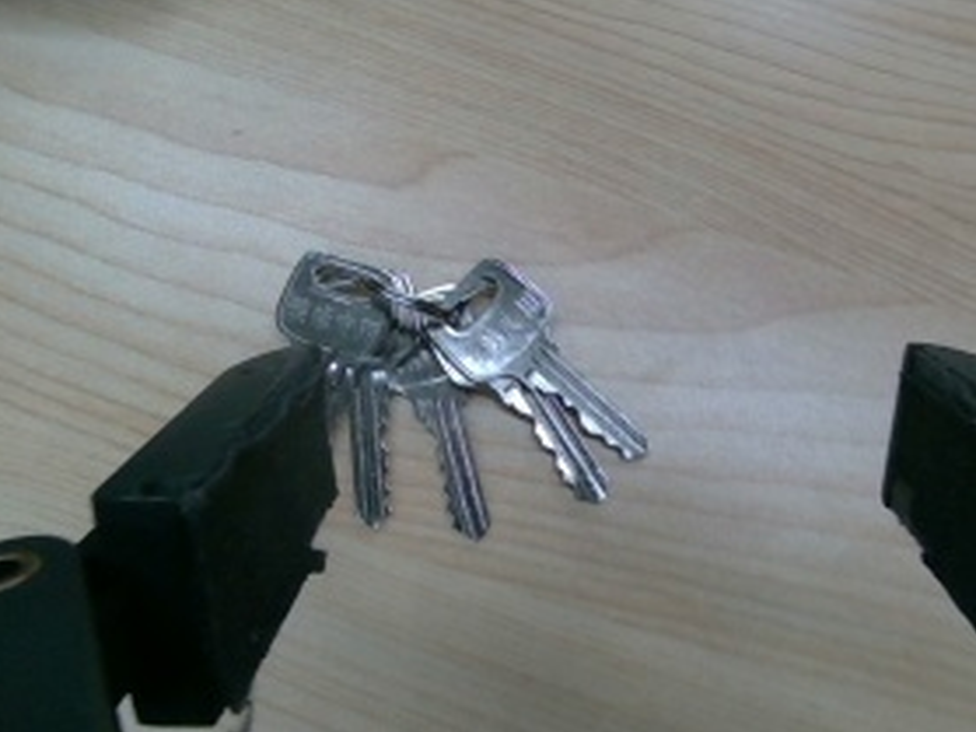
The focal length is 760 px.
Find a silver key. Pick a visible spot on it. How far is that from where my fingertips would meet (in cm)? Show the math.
Where the fingertips would meet: at (608, 390), depth ≈ 11.2 cm
Silver key: at (494, 344), depth ≈ 15.7 cm
Ahead = object depth - fingertip depth = 15.7 - 11.2 = 4.5 cm
Right of the fingertips ≈ -2.0 cm
Down from the fingertips ≈ -0.7 cm
Distance = √(ahead² + right² + down²) = √(4.5² + (-2.0)² + (-0.7)²) = 5.0 cm
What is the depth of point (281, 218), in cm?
16.4
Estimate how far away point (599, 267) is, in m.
0.165
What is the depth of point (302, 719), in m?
0.142
